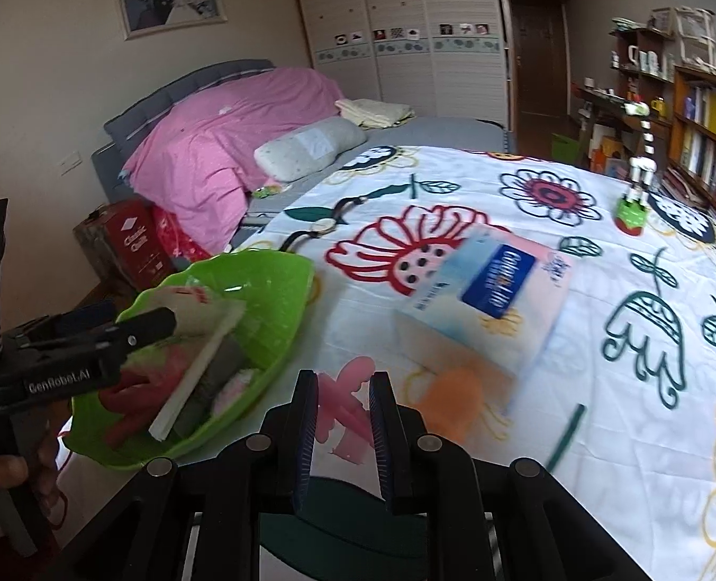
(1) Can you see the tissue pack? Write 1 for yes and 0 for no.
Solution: 1
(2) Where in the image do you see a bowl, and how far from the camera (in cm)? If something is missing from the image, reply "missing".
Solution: <265, 282>, 28.2 centimeters
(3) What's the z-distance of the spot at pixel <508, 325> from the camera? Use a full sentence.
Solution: The camera sees the spot at pixel <508, 325> at a depth of 17.5 centimeters.
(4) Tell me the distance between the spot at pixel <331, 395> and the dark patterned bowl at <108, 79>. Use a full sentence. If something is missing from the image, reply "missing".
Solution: missing
